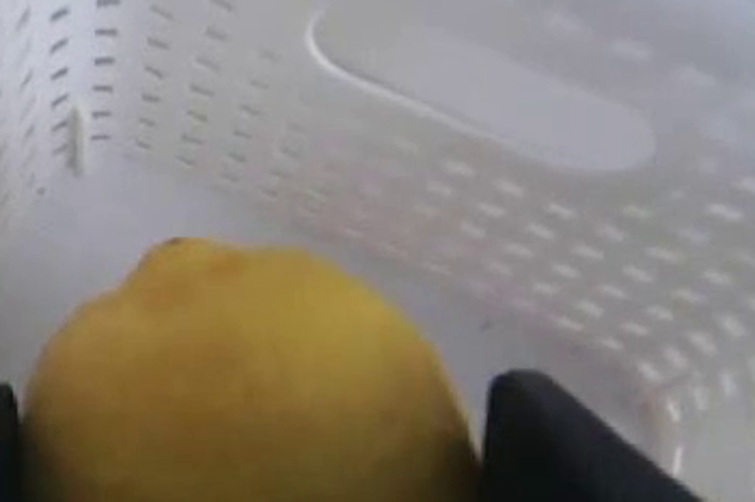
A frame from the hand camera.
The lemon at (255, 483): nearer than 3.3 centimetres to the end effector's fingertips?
Yes
